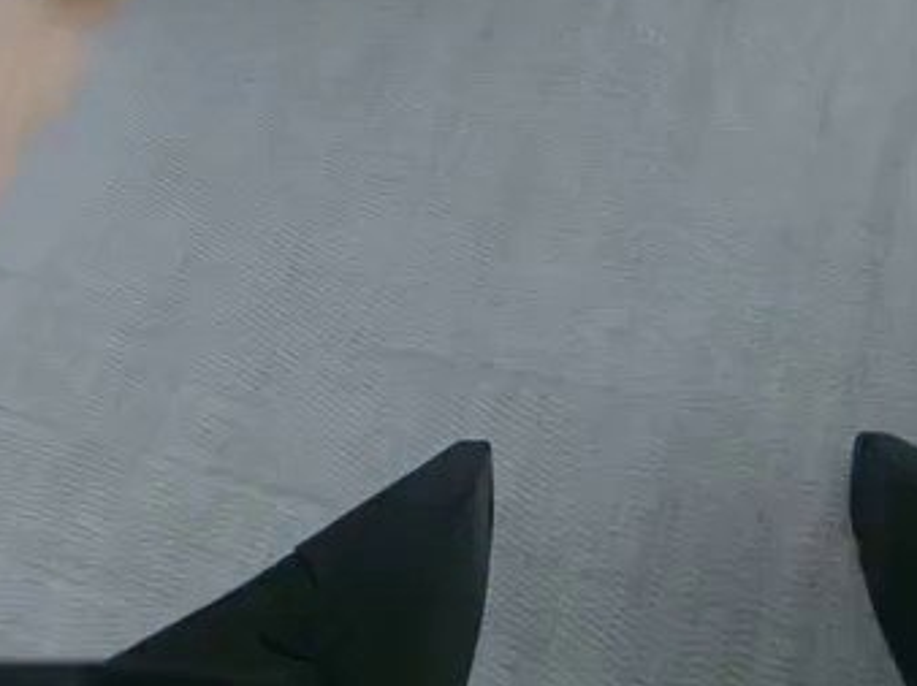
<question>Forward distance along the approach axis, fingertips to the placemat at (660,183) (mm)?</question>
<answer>About 50 mm</answer>
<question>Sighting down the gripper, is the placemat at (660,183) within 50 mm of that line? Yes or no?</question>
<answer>Yes</answer>
